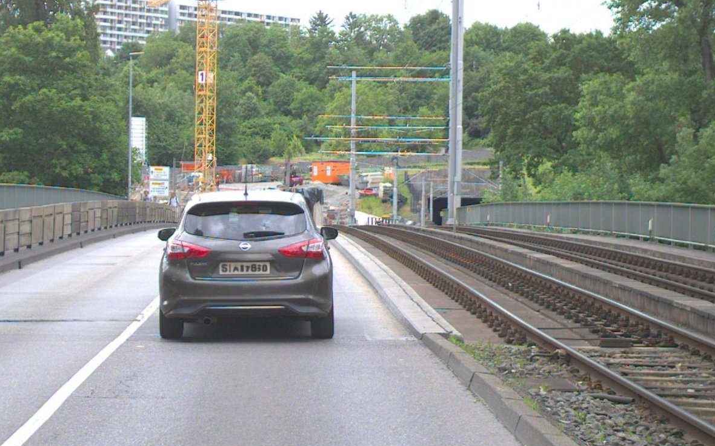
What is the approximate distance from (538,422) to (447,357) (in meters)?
5.98

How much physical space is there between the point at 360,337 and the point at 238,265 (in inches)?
76.2

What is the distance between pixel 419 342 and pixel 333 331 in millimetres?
904

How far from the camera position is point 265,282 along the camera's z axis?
19.8 meters

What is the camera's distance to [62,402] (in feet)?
48.3

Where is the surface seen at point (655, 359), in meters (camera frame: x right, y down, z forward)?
(2.83, 1.29, 19.89)

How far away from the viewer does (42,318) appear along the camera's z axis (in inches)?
929

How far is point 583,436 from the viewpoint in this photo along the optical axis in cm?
1239

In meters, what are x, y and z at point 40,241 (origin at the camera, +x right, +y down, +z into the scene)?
(-6.19, 0.36, 40.40)

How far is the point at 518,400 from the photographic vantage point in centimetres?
1410

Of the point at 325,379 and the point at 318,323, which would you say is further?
the point at 318,323

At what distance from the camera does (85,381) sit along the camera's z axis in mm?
16136

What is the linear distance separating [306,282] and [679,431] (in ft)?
21.8

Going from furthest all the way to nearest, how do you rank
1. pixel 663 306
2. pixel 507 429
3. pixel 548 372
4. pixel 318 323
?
pixel 663 306, pixel 318 323, pixel 548 372, pixel 507 429

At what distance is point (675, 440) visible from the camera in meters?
13.3

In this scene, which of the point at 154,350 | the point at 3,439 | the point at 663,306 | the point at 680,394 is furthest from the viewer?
the point at 663,306

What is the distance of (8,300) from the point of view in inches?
1057

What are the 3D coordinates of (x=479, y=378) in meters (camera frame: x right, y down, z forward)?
(0.96, 1.22, 16.44)

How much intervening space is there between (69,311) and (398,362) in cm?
721

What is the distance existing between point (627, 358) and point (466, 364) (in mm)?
2628

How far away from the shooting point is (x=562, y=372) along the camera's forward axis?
58.3 feet

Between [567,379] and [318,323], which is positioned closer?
[567,379]

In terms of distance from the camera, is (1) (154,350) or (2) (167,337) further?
(2) (167,337)
